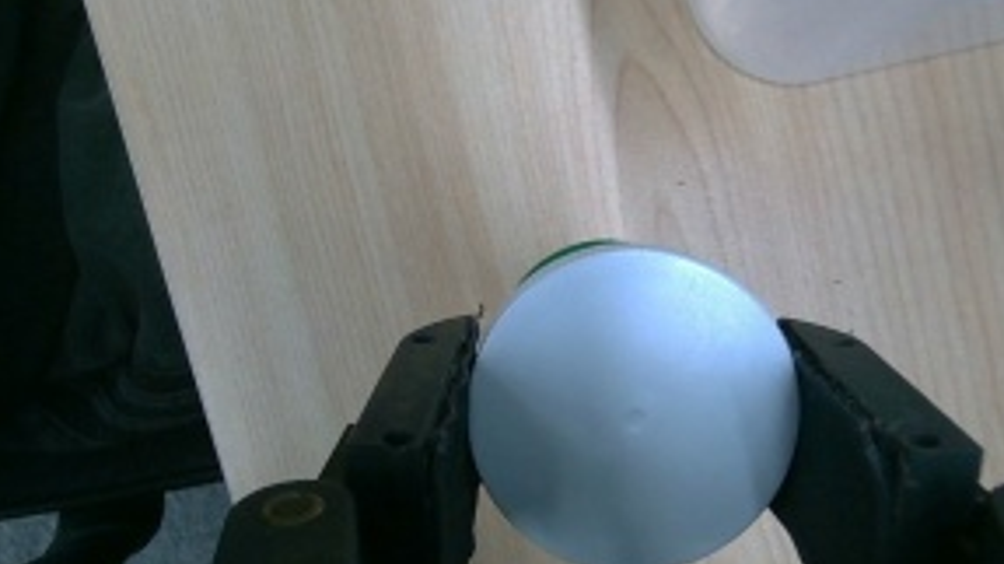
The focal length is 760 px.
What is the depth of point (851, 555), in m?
0.077
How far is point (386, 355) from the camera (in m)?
0.205
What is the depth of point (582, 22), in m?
0.197
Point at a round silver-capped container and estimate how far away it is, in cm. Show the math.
Location: (631, 411)
Opposite edges: (470, 408), (799, 408)
Size in the image = 799 − 470 = 329 px
Real size ≈ 3.8 cm
Distance = focal length × real size / size in the image = 760 × 3.8 / 329 = 8.8 cm
